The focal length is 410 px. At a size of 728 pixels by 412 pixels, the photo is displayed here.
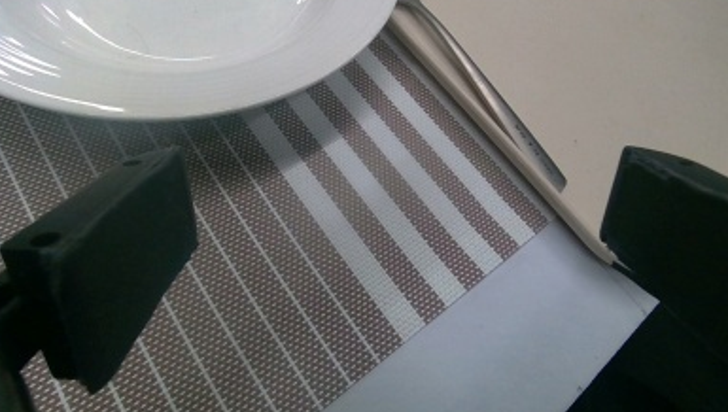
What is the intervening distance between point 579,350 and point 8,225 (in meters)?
0.225

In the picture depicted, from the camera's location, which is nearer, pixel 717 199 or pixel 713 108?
pixel 717 199

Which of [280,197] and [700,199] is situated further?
[280,197]

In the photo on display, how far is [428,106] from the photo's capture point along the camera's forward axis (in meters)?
0.208

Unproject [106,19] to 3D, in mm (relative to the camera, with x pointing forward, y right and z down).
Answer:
(190, -119, -87)

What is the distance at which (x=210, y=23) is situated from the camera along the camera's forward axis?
0.199m

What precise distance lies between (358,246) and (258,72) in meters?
0.080

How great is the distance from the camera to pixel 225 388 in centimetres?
14.1

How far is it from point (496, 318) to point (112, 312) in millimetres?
141

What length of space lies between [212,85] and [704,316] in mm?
157

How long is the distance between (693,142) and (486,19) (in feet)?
0.441

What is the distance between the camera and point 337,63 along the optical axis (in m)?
0.165

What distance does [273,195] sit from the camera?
0.174 meters

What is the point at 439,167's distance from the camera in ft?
0.632

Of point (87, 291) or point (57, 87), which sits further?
point (57, 87)

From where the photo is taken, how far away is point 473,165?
0.196m

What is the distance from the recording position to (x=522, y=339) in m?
0.165

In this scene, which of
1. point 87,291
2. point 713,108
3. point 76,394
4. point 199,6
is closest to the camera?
point 87,291

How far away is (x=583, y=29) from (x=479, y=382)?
219mm

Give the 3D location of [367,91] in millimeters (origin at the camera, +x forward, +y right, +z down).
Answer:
(206, 2, -58)

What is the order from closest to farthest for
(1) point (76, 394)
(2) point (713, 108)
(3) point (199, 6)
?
(1) point (76, 394) < (3) point (199, 6) < (2) point (713, 108)

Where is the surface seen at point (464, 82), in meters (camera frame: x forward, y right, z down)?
(0.213, 0.053, -0.065)

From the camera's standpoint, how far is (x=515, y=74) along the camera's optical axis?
0.730 feet
